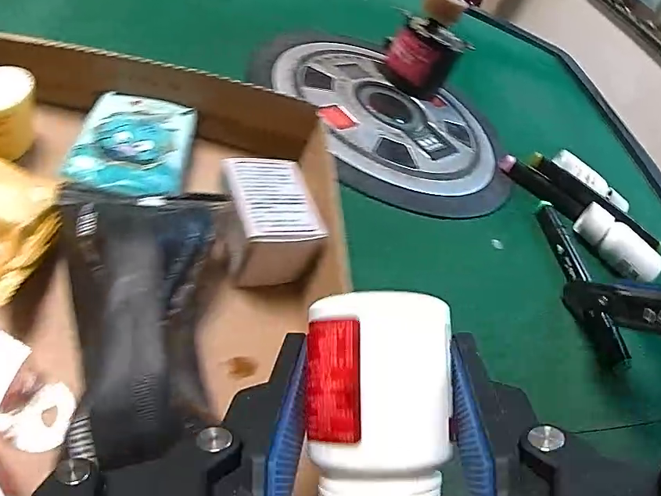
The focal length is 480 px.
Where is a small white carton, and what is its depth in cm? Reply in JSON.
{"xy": [275, 219], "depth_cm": 19.2}
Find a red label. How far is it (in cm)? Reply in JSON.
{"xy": [334, 381], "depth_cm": 9.8}
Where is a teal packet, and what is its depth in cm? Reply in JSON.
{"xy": [128, 152], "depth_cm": 19.4}
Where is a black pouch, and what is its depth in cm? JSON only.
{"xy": [131, 321], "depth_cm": 12.0}
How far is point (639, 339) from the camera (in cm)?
31.7
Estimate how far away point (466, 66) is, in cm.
53.3
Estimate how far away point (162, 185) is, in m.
0.193
